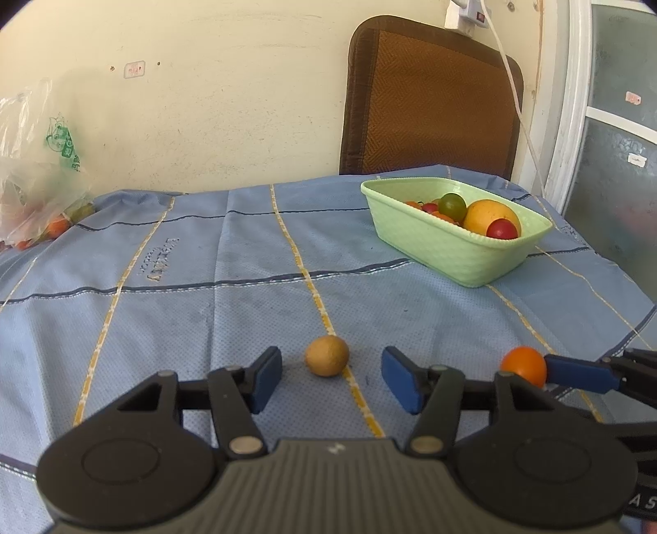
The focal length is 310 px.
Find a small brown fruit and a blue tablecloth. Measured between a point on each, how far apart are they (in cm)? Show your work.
Small brown fruit: pixel (327, 356), depth ≈ 15.3 cm
Blue tablecloth: pixel (164, 320), depth ≈ 18.3 cm
Offset in the image plane ≈ 11.3 cm
Depth offset = 18.3 - 15.3 = 3.0 cm
Straight-line distance = √(offset in the image plane² + depth offset²) = √(11.3² + 3.0²) = 11.7 cm
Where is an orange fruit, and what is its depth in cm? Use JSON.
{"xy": [524, 365], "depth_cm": 14.5}
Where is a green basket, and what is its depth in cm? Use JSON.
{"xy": [444, 254], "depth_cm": 24.3}
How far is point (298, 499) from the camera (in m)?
0.042
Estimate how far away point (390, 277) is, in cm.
24.9
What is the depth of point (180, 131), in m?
0.366
